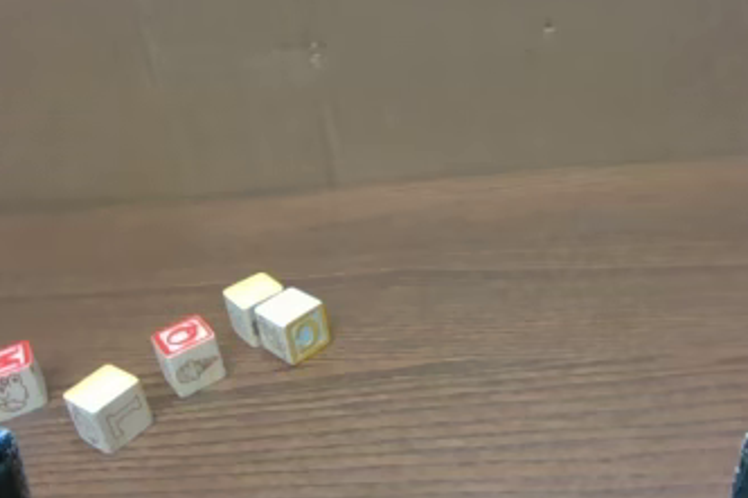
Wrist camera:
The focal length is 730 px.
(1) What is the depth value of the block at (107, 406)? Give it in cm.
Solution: The estimated depth of the block at (107, 406) from the camera is 37.6cm.
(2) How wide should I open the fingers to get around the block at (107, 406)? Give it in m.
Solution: A gripper closing on the block at (107, 406) needs an opening of about 0.040m.
